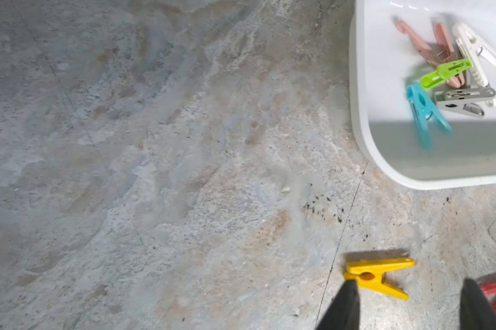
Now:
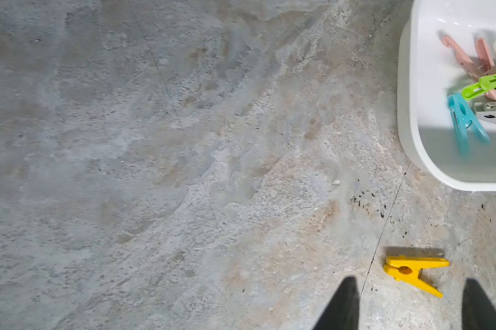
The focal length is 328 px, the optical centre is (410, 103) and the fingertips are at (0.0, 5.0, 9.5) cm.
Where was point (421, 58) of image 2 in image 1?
[371, 47]
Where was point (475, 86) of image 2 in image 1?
[434, 75]
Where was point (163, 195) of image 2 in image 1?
[75, 223]
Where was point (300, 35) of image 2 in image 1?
[234, 28]
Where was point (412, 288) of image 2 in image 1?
[375, 293]
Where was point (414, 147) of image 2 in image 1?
[367, 149]
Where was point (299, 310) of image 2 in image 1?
out of view
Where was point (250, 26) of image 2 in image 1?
[172, 20]
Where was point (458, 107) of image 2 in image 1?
[417, 98]
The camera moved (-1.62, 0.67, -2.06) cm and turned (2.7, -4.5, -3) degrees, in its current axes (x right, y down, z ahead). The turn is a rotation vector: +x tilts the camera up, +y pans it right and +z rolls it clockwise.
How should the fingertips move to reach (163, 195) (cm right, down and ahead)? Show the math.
Same point in image 1: (75, 223)
Lens distortion: small
Corrected for the turn = (75, 223) rotated by (-2.7, 4.5, 3) degrees = (113, 215)
Disparity in x = 113 - 163 = -50 px
Pixels from centre = 113 - 410 = -297 px
Depth = (focal length * move right - pixels from centre * move ahead) / disparity = (328 * (-1.62) - (-297) * (-2.06)) / (-50) = (-531.36 - 611.82) / (-50) = -1143.18 / (-50) = 22.9 cm
Right of the camera ≈ -17.3 cm
Down from the camera ≈ 5.9 cm
Offset = (right, down, depth) - fingertips = (-17.3, 5.9, 22.9) - (0.0, 5.0, 9.5) = (-17.3, 0.9, 13.4) cm
Between the fingers? no
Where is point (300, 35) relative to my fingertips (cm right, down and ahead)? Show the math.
Same point in image 1: (234, 28)
Lens distortion: small
Corrected for the turn = (234, 28) rotated by (-2.7, 4.5, 3) degrees = (271, 39)
Disparity in x = 271 - 300 = -29 px
Pixels from centre = 271 - 410 = -139 px
Depth = (focal length * move right - pixels from centre * move ahead) / disparity = (328 * (-1.62) - (-139) * (-2.06)) / (-29) = (-531.36 - 286.34) / (-29) = -817.7 / (-29) = 28.2 cm
Right of the camera ≈ -9.4 cm
Down from the camera ≈ -5.5 cm
Offset = (right, down, depth) - fingertips = (-9.4, -5.5, 28.2) - (0.0, 5.0, 9.5) = (-9.4, -10.5, 18.7) cm
Between the fingers? no
